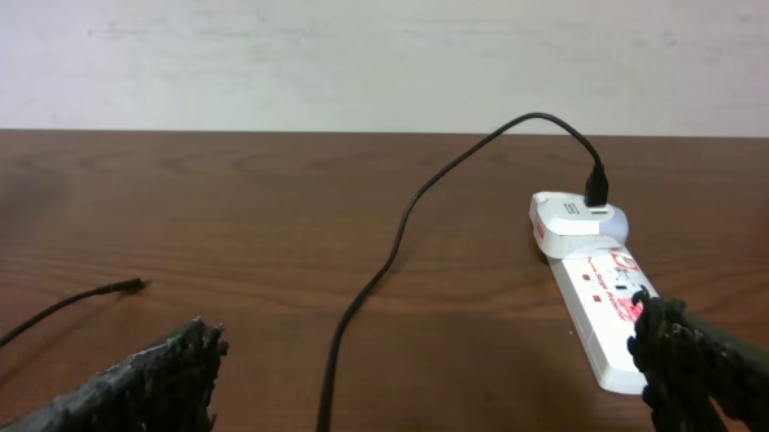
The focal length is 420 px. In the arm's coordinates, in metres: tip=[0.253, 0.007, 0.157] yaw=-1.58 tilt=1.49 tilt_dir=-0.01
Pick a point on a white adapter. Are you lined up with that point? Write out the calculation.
White adapter: pixel (580, 232)
Going straight down, the gripper lands: below the picture
Offset right in the picture ≈ 0.129 m
Offset up in the picture ≈ 0.205 m
Picture right, in the arm's axes = (cos(yaw), sin(yaw)) = (cos(-1.58), sin(-1.58)) = (-0.009, -1.000)
Picture up, in the arm's axes = (-sin(yaw), cos(yaw)) = (1.000, -0.009)
Move = offset right · picture right + offset up · picture up = 0.129 · (-0.009, -1.000) + 0.205 · (1.000, -0.009) = (0.204, -0.131) m
Target = tip + move = (0.253, 0.007) + (0.204, -0.131) = (0.457, -0.124) m
Distance to move = √(0.204² + (-0.131)²) = 0.242 m
Lined up (within 0.02 m)? 0.242 ≥ 0.02, so no
